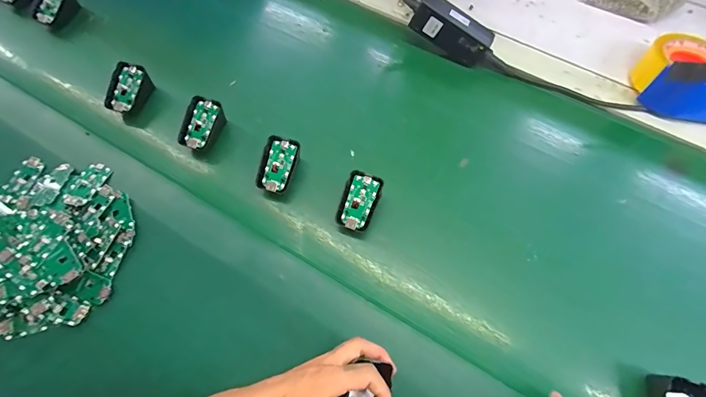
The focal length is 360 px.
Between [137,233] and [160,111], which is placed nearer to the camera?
[137,233]

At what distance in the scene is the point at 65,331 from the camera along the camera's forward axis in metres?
0.396

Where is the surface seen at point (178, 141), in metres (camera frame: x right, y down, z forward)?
(-0.229, -0.074, 0.474)

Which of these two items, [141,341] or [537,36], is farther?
[537,36]

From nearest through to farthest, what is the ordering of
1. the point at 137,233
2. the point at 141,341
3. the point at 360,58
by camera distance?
the point at 141,341 < the point at 137,233 < the point at 360,58

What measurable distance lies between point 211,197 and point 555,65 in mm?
516

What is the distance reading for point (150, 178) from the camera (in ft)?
1.545

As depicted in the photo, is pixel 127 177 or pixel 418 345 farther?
pixel 127 177

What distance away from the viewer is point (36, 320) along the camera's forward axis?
1.319 feet

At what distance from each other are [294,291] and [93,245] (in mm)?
244

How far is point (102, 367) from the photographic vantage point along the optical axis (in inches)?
15.42

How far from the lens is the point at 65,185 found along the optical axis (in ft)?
1.460

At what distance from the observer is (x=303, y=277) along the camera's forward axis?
424 millimetres

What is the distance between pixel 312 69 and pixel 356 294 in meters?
0.383

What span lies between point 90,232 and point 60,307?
88 millimetres

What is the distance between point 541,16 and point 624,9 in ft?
0.429

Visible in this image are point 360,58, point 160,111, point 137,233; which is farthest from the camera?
point 360,58

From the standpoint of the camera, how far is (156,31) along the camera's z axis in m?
0.604

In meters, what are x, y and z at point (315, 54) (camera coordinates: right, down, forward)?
(-0.063, -0.240, 0.600)

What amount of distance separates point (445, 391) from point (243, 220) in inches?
11.93

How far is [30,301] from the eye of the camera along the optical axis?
0.395 meters

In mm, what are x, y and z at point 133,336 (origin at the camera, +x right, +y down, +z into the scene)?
(-243, 153, 398)

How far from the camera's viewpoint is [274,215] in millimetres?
450
